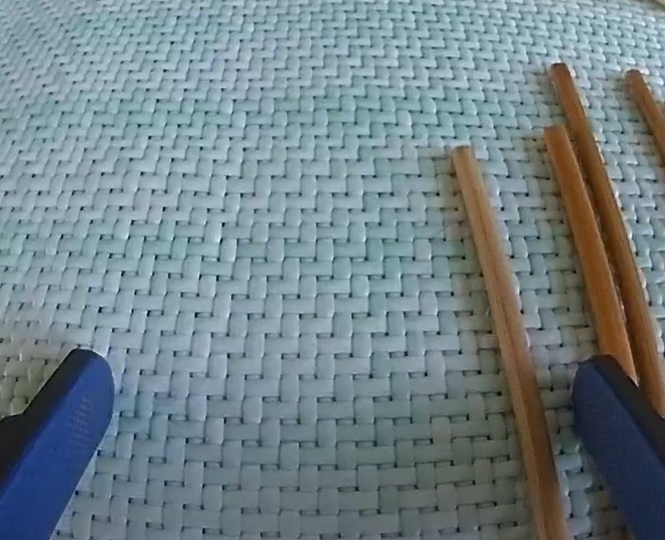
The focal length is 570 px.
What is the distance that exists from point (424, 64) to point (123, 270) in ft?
0.344

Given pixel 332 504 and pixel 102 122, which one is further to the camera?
pixel 102 122

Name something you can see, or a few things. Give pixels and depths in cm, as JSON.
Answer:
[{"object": "long brown wooden chopsticks", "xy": [597, 236], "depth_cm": 12.9}]

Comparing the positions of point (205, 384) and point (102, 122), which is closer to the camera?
point (205, 384)

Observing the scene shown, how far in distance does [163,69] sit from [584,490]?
16.2cm

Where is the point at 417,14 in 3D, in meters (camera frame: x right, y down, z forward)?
(0.028, -0.084, 0.173)

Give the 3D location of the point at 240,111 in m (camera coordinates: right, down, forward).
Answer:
(-0.026, -0.044, 0.153)

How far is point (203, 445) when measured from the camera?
4.33 inches

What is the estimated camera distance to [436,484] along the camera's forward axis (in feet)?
0.348

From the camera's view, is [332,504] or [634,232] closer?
[332,504]

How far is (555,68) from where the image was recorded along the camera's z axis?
158 mm

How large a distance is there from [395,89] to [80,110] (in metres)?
0.095

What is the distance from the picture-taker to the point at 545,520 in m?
0.099

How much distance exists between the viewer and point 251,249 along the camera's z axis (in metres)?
0.132

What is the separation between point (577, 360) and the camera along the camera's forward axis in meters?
0.117

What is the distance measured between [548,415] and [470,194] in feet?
0.184

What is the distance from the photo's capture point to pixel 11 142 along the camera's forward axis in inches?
5.86

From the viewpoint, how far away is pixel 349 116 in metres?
0.152
